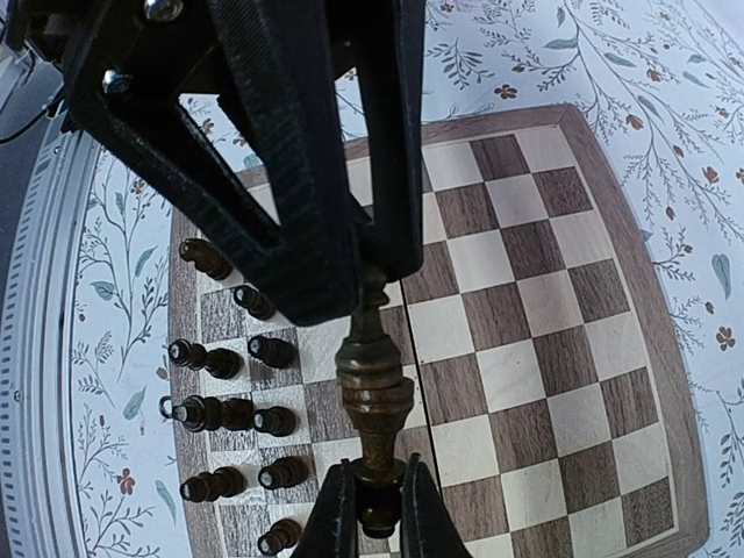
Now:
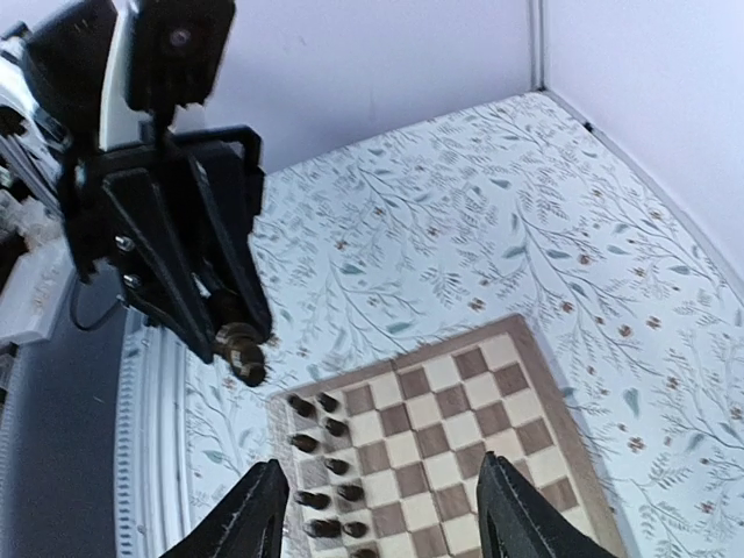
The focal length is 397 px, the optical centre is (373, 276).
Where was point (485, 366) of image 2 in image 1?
[523, 165]
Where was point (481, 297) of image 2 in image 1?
[514, 84]
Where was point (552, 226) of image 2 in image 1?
[611, 30]
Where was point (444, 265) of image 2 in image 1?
[462, 43]
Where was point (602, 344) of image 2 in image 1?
[684, 182]
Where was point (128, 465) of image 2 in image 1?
[14, 309]
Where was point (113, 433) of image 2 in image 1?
[7, 268]
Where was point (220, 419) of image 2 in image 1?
[119, 237]
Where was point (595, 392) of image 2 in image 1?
[677, 246]
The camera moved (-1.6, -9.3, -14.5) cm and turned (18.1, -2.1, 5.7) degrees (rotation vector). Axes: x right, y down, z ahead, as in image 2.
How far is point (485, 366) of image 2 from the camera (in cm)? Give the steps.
Match in image 1: (523, 165)
Lens distortion: too large to triangulate
Depth by eye ~ 37.0 cm
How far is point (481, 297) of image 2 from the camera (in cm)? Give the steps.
Match in image 1: (514, 84)
Lens distortion: too large to triangulate
Depth by eye ~ 44.7 cm
